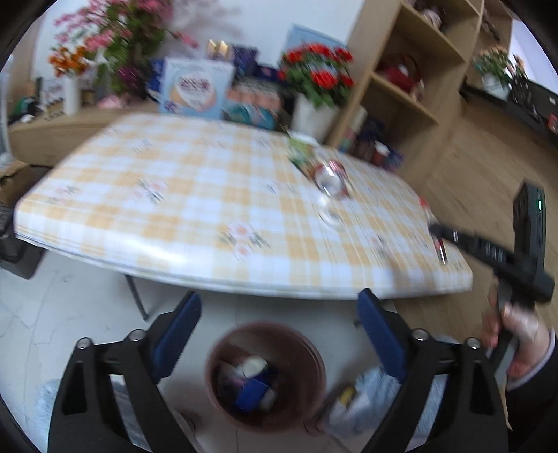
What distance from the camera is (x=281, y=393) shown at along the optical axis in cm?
50.6

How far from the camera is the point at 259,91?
2.365 ft

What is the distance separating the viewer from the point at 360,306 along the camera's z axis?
9.9 cm

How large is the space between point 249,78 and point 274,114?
0.25 meters

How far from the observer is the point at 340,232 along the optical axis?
388 millimetres

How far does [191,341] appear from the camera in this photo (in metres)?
0.59

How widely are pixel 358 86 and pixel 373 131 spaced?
432mm

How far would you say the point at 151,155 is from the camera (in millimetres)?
390

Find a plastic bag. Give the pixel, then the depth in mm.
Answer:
(359, 401), 340 mm

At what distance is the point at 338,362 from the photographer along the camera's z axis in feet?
2.23

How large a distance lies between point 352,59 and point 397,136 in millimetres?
556

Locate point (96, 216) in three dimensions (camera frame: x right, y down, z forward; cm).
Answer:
(-27.3, -2.3, 23.7)

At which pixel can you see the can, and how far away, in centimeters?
(331, 179), 45.2 centimeters

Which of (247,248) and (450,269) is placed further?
(450,269)

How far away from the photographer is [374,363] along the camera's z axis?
27.56 inches

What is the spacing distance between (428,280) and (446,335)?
1.830 feet

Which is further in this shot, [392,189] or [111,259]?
[392,189]

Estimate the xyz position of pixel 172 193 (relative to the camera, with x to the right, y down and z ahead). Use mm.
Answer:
(-176, -64, 325)
